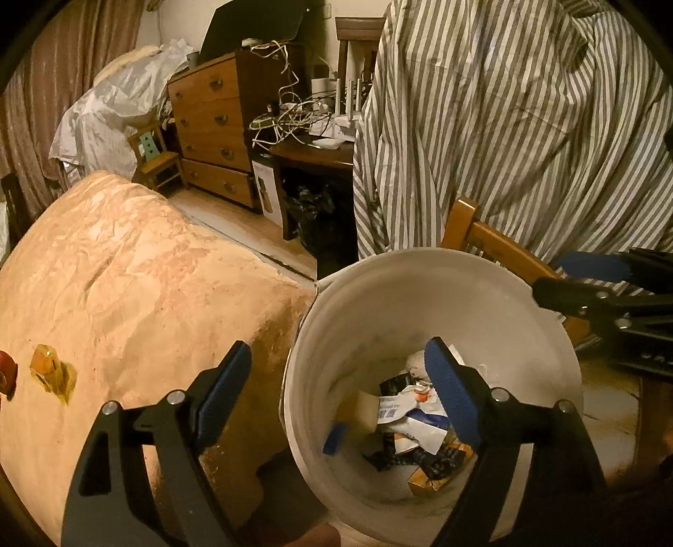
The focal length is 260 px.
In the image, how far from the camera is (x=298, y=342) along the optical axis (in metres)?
0.173

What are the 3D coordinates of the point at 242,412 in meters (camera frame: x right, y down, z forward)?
(-0.089, 0.124, 0.203)

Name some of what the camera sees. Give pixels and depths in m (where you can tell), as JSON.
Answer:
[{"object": "white bucket", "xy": [421, 255], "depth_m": 0.241}, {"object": "large striped cloth", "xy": [526, 126], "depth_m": 0.372}, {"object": "yellow wrapper", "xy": [53, 370]}, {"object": "wooden chair", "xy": [496, 240], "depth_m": 0.298}]

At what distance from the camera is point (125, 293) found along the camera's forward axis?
23.6 cm

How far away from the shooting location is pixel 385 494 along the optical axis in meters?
0.223

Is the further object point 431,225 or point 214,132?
point 214,132

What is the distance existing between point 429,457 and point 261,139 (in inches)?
42.99

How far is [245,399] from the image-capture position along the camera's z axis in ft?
0.676

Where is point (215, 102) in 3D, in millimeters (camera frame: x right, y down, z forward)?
(-589, -835, 909)

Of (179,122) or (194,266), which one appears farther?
(179,122)

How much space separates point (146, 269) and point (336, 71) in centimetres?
116.6

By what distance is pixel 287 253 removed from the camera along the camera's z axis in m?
1.081

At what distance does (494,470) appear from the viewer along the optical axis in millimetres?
44

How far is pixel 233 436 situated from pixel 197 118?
1.494m

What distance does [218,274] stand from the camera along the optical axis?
0.851 ft

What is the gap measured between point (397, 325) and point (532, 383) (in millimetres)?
180

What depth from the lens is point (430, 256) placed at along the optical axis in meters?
0.245
